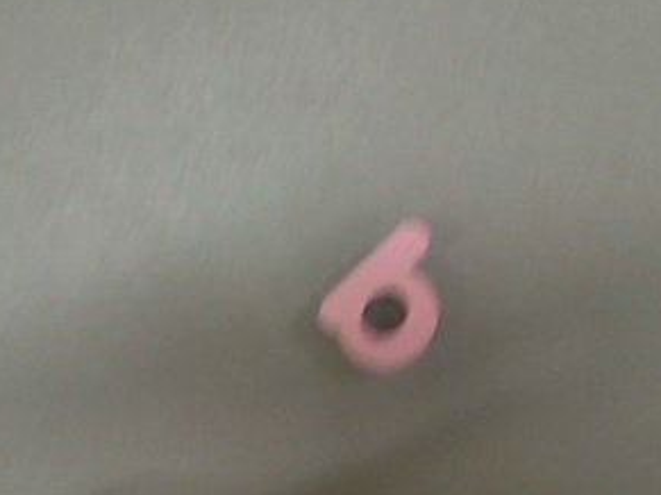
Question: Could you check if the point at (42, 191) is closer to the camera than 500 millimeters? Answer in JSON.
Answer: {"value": true}

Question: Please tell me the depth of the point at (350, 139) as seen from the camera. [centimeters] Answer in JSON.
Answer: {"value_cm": 21.6}

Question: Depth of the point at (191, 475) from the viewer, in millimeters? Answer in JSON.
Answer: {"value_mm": 212}

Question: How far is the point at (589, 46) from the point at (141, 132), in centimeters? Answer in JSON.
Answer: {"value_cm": 11.2}

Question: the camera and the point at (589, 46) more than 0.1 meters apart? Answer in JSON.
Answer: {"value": true}

